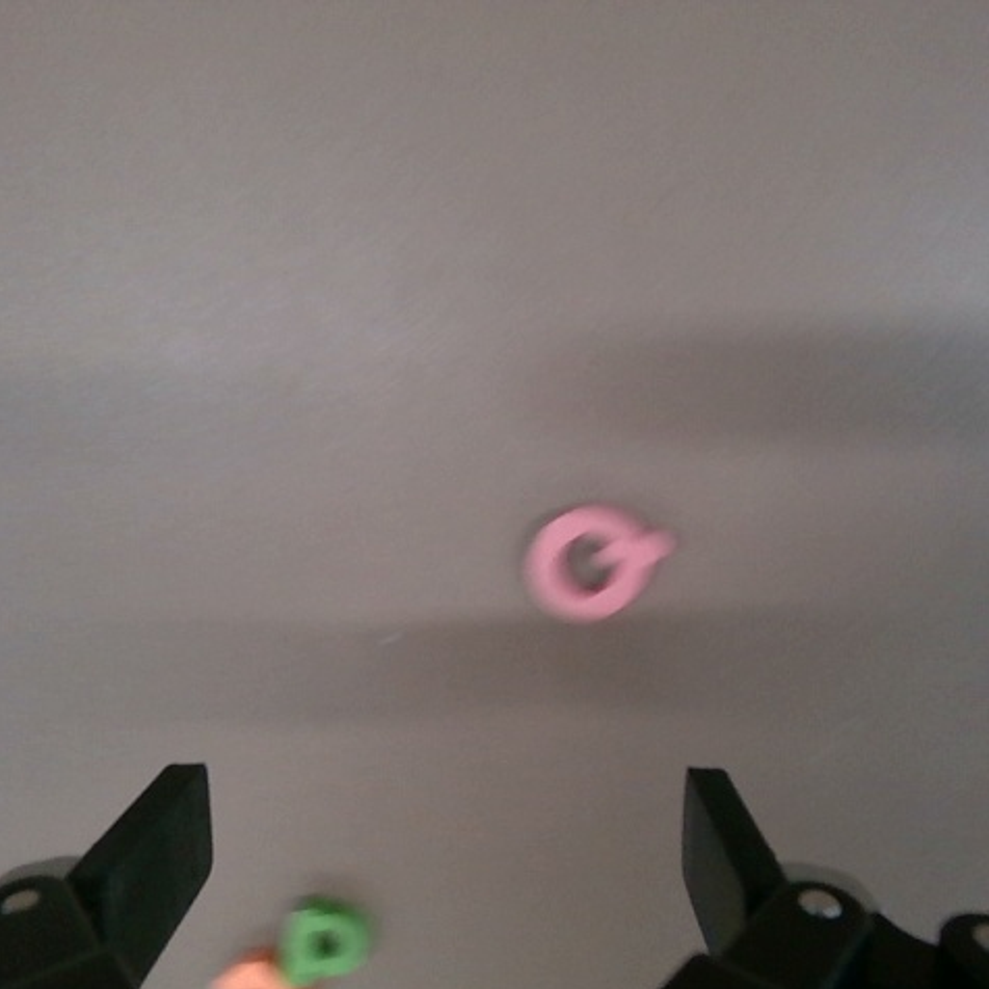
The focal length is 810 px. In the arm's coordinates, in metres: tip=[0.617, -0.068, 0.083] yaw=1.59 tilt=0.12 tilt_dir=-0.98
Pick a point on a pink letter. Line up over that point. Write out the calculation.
Pink letter: at (591, 566)
Going straight down, the gripper lands at: (492, 663)
Gap right in the image ≈ 0.031 m
Gap up in the image ≈ 0.031 m
Image right, in the arm's axes = (cos(yaw), sin(yaw)) = (cos(1.59), sin(1.59)) = (-0.019, 1.000)
Image up, in the arm's axes = (-sin(yaw), cos(yaw)) = (-1.000, -0.019)
Move = gap right × image right + gap up × image up = 0.031 × (-0.019, 1.000) + 0.031 × (-1.000, -0.019) = (-0.032, 0.030) m
Goal = tip + move = (0.617, -0.068) + (-0.032, 0.030) = (0.585, -0.038) m
Length of the move = √((-0.032)² + 0.030²) = 0.044 m
Lined up before the move (within 0.02 m)? 0.044 ≥ 0.02, so no
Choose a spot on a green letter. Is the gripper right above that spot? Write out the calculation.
Green letter: at (323, 940)
Going straight down, the gripper lands at: (492, 663)
Gap right in the image ≈ -0.062 m
Gap up in the image ≈ -0.101 m
Image right, in the arm's axes = (cos(yaw), sin(yaw)) = (cos(1.59), sin(1.59)) = (-0.019, 1.000)
Image up, in the arm's axes = (-sin(yaw), cos(yaw)) = (-1.000, -0.019)
Move = gap right × image right + gap up × image up = -0.062 × (-0.019, 1.000) + (-0.101) × (-1.000, -0.019) = (0.102, -0.060) m
Goal = tip + move = (0.617, -0.068) + (0.102, -0.060) = (0.719, -0.128) m
Length of the move = √(0.102² + (-0.060)²) = 0.118 m
Lined up (within 0.02 m)? 0.118 ≥ 0.02, so no
